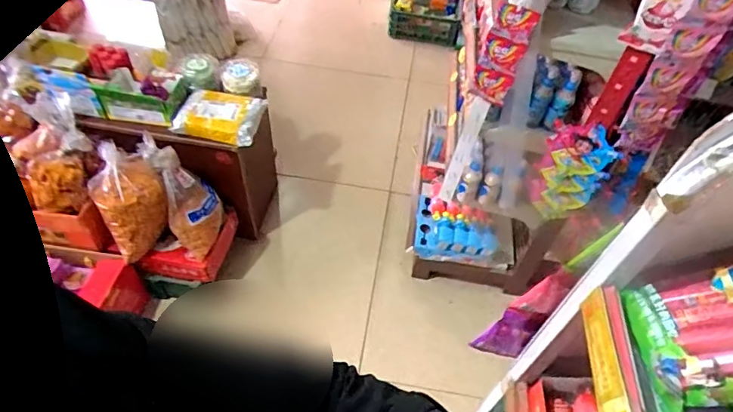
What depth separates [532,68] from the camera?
1.064 m

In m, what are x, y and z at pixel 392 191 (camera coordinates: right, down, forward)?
(0.114, -0.064, 2.116)

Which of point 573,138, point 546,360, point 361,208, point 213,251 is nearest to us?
point 546,360

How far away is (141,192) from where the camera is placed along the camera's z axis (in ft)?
4.820

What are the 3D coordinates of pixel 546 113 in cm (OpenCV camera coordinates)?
(44.5, -22.9, 119.9)

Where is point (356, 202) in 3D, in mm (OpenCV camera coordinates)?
(-44, -15, 2095)

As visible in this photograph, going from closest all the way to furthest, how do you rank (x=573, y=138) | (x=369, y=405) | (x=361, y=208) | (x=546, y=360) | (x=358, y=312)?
1. (x=369, y=405)
2. (x=546, y=360)
3. (x=573, y=138)
4. (x=358, y=312)
5. (x=361, y=208)

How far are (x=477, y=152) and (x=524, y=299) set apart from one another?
90.0cm

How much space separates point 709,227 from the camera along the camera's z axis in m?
0.352

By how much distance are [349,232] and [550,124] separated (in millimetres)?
1038

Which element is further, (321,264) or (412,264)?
(321,264)

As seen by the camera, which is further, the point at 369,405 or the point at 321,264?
the point at 321,264

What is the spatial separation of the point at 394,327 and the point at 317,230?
1.673 feet

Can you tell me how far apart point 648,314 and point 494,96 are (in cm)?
82.3

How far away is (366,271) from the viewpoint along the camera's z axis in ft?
6.521

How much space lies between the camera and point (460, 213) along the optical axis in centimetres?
167.9

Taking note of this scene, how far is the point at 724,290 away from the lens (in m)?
0.347

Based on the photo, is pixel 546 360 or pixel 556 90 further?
pixel 556 90

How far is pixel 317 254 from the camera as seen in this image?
2.036m

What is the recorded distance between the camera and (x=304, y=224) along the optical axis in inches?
81.09

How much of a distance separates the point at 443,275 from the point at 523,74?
892mm

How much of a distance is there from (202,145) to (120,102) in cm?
28.2

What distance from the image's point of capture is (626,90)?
3.294 feet
